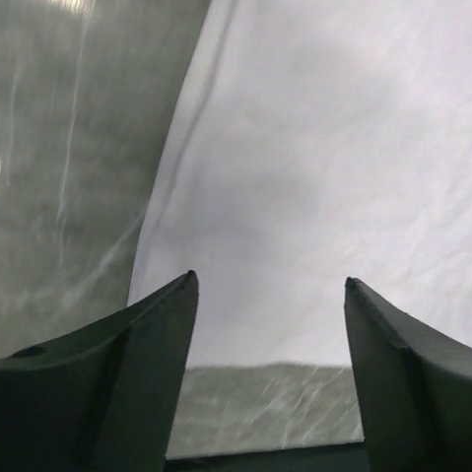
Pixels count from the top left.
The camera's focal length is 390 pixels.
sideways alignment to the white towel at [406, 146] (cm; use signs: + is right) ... 9.0
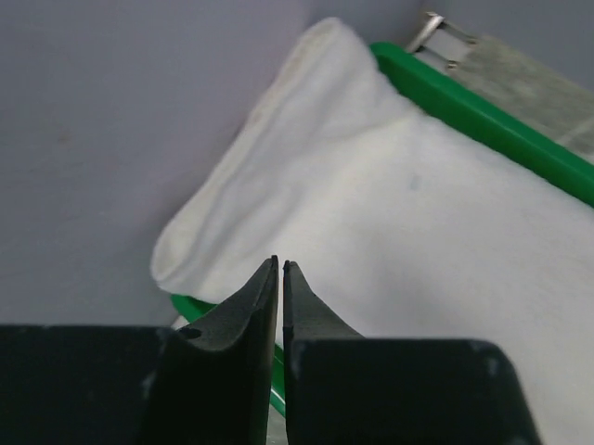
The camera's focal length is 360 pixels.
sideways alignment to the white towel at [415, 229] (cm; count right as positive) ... 8.5
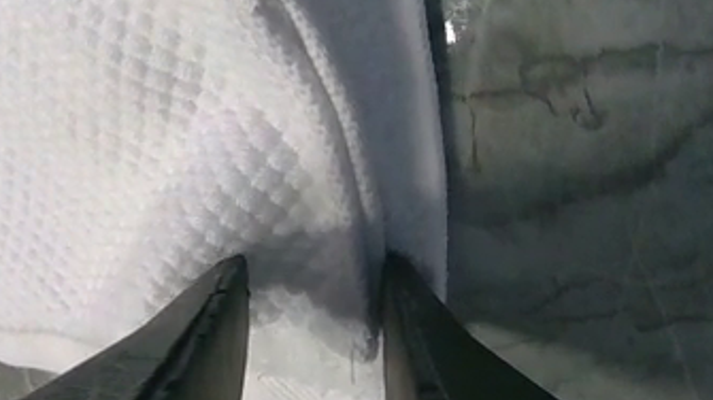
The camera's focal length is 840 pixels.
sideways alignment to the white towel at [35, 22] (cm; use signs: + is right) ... -4.9
